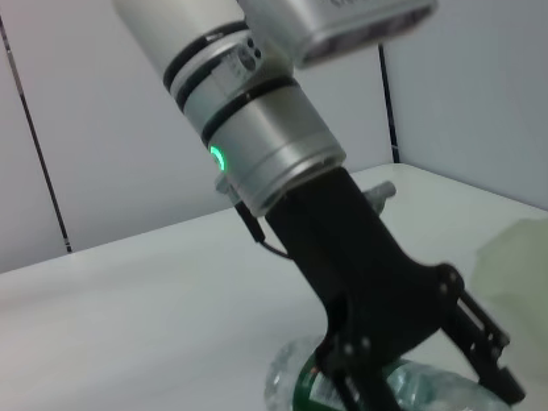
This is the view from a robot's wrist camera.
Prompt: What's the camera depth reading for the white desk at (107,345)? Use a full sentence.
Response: The estimated depth of the white desk at (107,345) from the camera is 651 mm.

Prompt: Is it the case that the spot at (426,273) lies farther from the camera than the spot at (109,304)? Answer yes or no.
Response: no

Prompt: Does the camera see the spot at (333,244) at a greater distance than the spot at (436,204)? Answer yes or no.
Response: no

